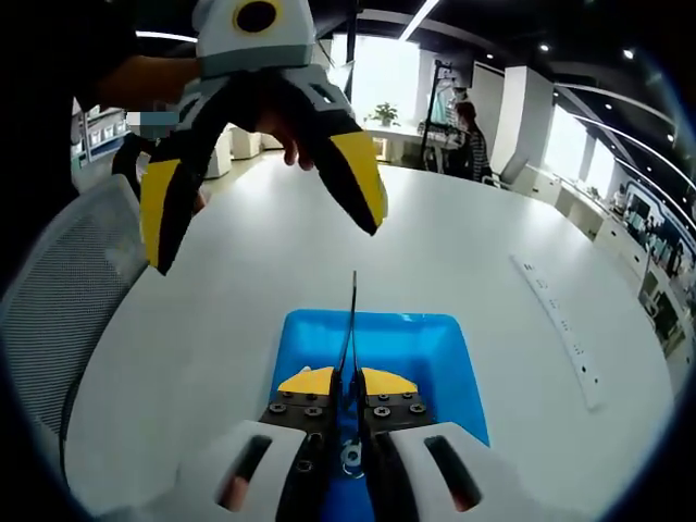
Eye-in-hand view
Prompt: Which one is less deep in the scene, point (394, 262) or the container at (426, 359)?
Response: The container at (426, 359)

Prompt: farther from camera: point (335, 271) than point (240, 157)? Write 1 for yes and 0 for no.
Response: 0

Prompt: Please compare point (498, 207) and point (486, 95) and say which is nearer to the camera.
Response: Point (498, 207)

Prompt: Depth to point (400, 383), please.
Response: 9.0cm

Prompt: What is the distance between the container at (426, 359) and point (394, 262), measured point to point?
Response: 14.2cm

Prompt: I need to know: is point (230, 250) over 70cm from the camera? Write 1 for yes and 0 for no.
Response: 0

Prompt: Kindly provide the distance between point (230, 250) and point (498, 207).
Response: 62.0cm

